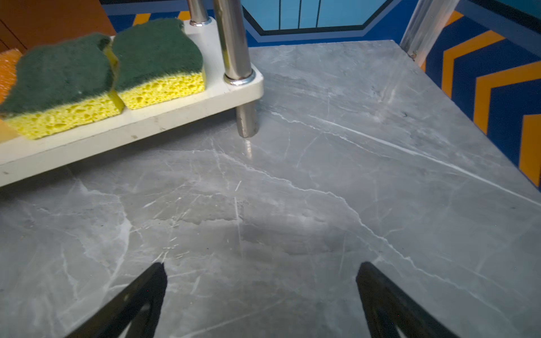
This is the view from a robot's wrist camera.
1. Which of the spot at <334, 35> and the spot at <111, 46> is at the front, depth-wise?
The spot at <111, 46>
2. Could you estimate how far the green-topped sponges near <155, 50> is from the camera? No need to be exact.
0.16 meters
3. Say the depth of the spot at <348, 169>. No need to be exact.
0.20 meters
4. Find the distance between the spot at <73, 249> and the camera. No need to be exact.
0.16 meters
